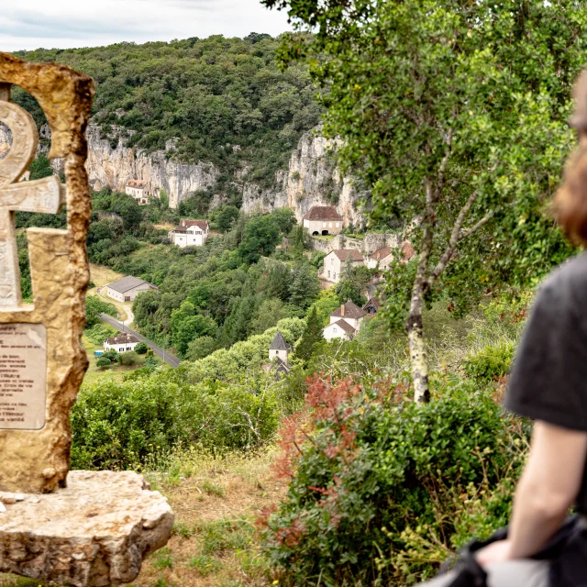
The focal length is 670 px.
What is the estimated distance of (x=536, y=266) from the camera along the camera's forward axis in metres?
4.38

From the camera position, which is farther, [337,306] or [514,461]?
[337,306]

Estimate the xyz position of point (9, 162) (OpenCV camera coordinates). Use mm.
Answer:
(-2219, -1022, 5270)

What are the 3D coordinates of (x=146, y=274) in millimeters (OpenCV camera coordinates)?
(-16242, -2075, 74375)

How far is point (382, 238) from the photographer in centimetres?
6172

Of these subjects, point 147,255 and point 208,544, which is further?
point 147,255

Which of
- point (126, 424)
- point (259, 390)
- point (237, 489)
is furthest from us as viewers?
point (259, 390)

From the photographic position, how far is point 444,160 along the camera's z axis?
560 cm

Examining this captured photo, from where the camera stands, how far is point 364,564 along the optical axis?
14.1ft

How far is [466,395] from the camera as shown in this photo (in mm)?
4699

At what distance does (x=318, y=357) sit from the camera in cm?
2331

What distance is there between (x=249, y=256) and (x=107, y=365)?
24.5 metres

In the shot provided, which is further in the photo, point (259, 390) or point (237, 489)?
point (259, 390)

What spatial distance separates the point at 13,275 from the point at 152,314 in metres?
57.8

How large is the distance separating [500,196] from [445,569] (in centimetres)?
332

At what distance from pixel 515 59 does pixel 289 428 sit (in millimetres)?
3618

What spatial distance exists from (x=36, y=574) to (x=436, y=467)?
9.21ft

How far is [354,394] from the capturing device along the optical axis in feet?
17.1

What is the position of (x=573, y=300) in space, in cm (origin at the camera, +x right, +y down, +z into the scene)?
(55, 1, 131)

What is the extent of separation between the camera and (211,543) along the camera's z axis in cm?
561

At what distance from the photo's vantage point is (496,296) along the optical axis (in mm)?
6273

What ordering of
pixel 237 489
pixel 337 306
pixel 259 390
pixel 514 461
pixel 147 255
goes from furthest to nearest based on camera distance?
pixel 147 255
pixel 337 306
pixel 259 390
pixel 237 489
pixel 514 461

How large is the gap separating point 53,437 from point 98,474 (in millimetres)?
659
